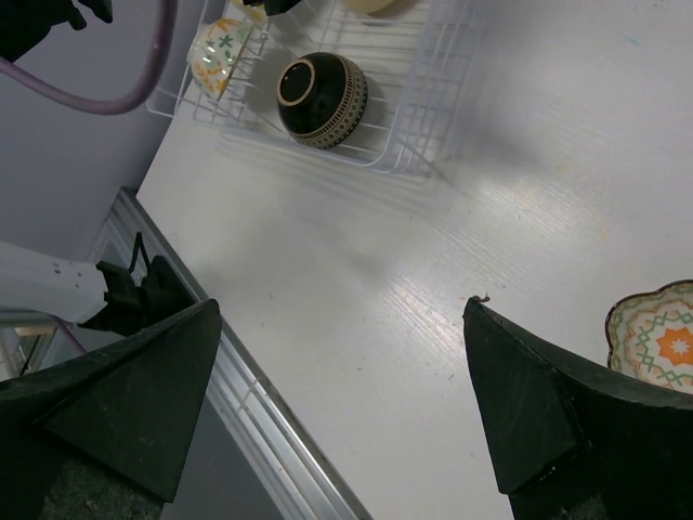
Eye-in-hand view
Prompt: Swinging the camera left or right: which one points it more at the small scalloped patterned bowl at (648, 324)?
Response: right

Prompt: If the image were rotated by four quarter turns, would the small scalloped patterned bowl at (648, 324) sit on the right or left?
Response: right

